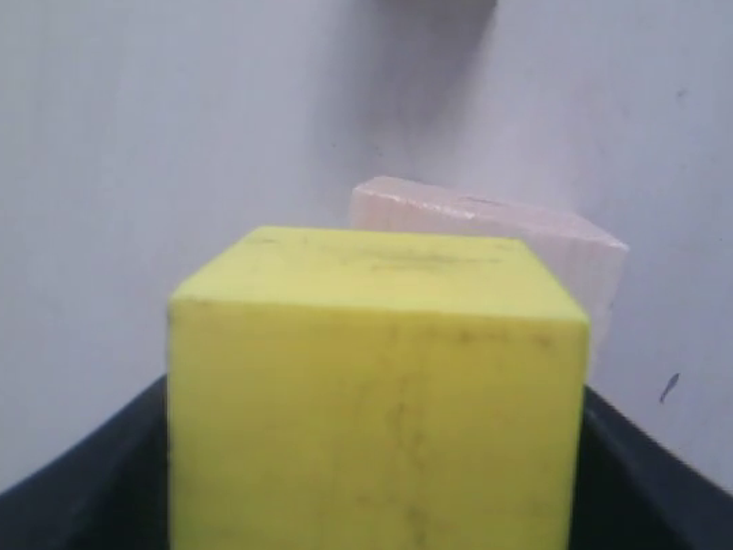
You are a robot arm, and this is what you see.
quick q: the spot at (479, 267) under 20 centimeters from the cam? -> Yes.
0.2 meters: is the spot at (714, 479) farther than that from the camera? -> Yes.
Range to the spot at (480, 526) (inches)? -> 3.7 inches.
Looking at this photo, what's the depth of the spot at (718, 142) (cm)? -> 24.8 centimeters.
